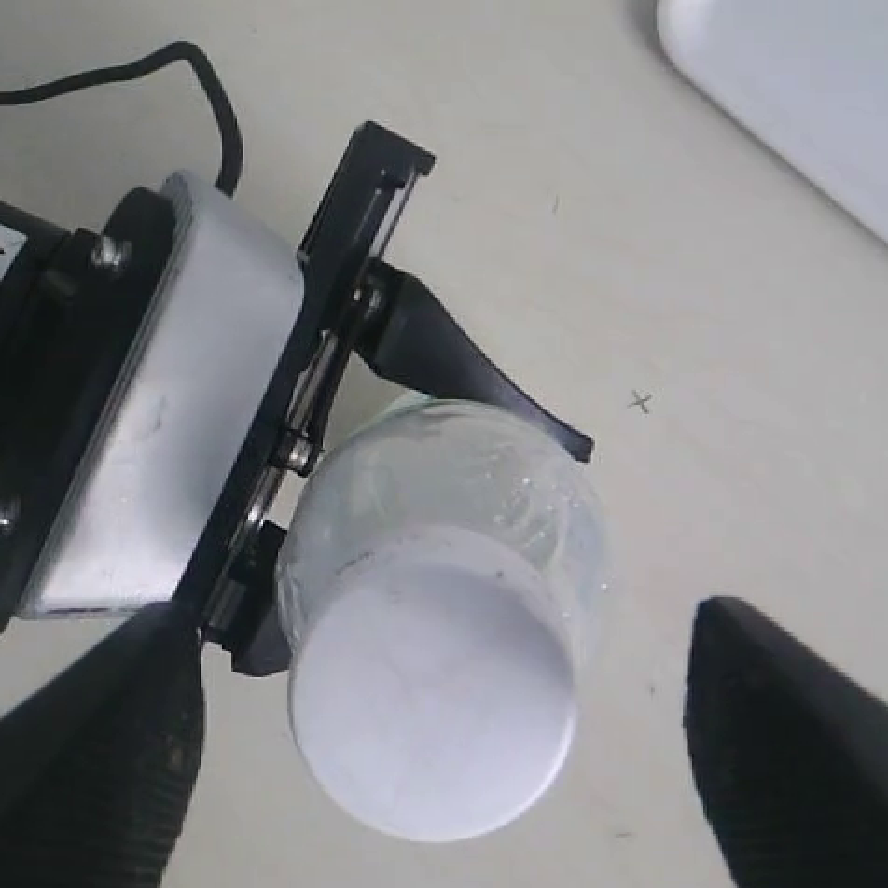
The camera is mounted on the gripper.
TCP correction for the white bottle cap (centimeters; count left and down as positive) ... (0.2, 0.6)
